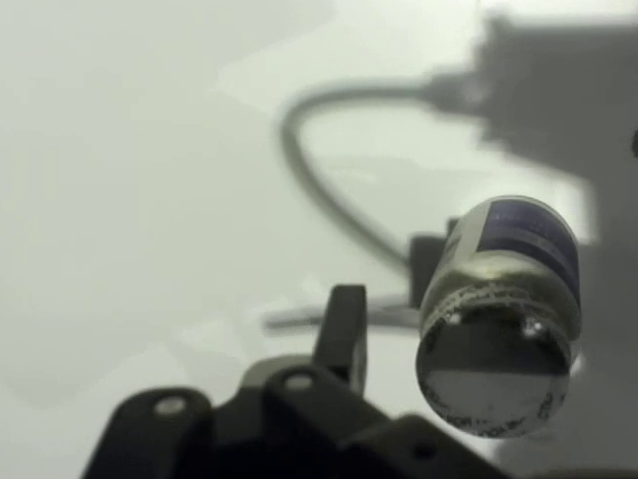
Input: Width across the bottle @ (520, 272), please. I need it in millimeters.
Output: 45
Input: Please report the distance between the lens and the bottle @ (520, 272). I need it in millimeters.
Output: 199
